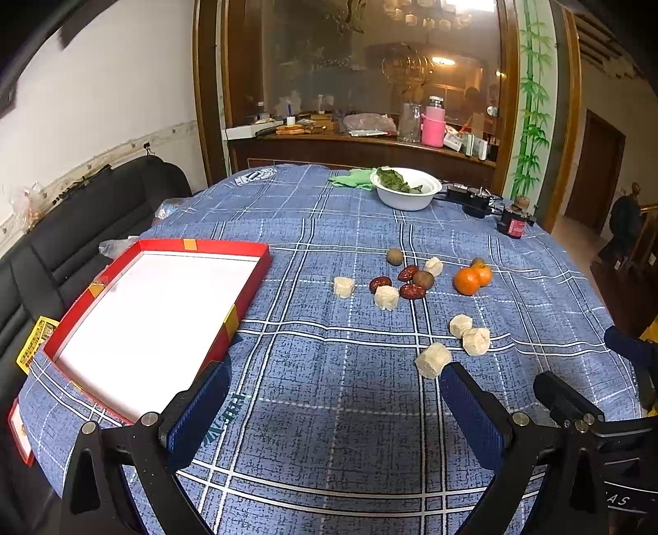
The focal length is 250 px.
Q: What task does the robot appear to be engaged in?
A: The grippers appear to be positioned to pick up or sort the small food items on the table.
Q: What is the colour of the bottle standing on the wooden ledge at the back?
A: Pink
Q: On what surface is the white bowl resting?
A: It is resting on a table covered with a blue plaid tablecloth.
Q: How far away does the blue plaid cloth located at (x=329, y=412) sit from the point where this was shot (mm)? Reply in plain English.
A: 182 mm or so.
